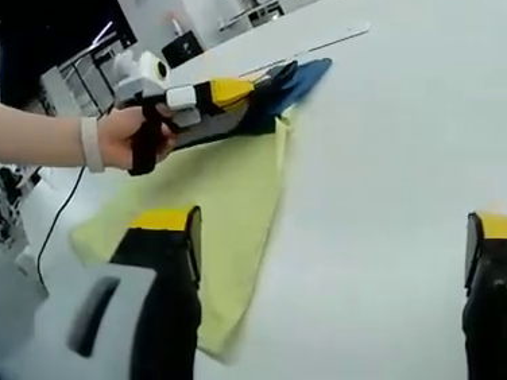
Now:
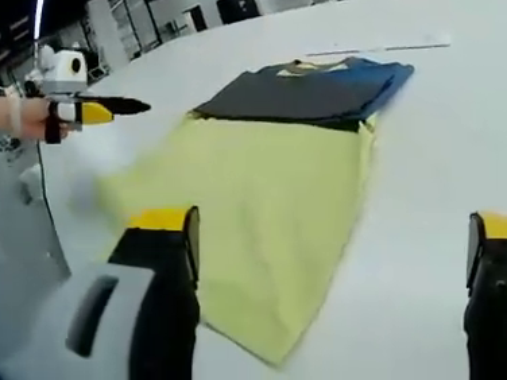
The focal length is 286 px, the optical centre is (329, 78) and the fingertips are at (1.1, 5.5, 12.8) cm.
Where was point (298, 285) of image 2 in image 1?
[229, 277]
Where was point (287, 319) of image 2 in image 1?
[222, 310]
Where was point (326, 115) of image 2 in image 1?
[249, 121]
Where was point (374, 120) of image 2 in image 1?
[289, 113]
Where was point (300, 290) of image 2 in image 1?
[230, 282]
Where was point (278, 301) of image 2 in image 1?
[214, 296]
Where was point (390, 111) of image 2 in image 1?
[307, 104]
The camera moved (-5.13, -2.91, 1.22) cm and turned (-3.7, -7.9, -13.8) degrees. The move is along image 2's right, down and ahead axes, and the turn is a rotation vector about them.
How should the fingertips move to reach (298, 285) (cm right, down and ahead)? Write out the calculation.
Same point in image 1: (229, 277)
Lens distortion: too large to triangulate
Estimated depth ≈ 14.6 cm
Right of the camera ≈ -2.0 cm
Down from the camera ≈ 13.2 cm
From the fingertips = (right, down, depth) - fingertips = (-2.0, 13.2, 14.6) - (1.1, 5.5, 12.8) = (-3.1, 7.7, 1.8) cm
Would closing now pinch that exact spot? no
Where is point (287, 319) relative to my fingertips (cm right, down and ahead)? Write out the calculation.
Same point in image 1: (222, 310)
Lens distortion: too large to triangulate
Estimated depth ≈ 12.3 cm
Right of the camera ≈ -2.5 cm
Down from the camera ≈ 14.3 cm
From the fingertips = (right, down, depth) - fingertips = (-2.5, 14.3, 12.3) - (1.1, 5.5, 12.8) = (-3.6, 8.8, -0.5) cm
Would closing now pinch that exact spot? no
